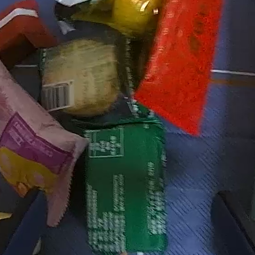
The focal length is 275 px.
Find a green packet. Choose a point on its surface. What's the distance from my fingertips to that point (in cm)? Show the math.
Where the fingertips would meet: at (128, 194), depth ≈ 12.9 cm
Green packet: at (126, 184), depth ≈ 13.8 cm
Ahead = object depth − fingertip depth = 13.8 − 12.9 = 0.9 cm
Right of the fingertips ≈ -0.1 cm
Down from the fingertips ≈ -0.3 cm
Distance = √(ahead² + right² + down²) = √(0.9² + (-0.1)² + (-0.3)²) = 1.0 cm
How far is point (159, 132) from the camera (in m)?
0.152
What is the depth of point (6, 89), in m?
0.152
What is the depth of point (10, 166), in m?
0.142
